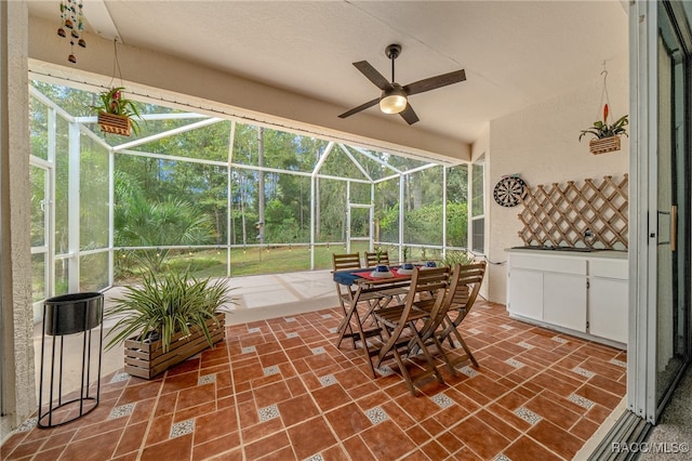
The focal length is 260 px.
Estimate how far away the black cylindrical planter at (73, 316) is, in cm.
154.6
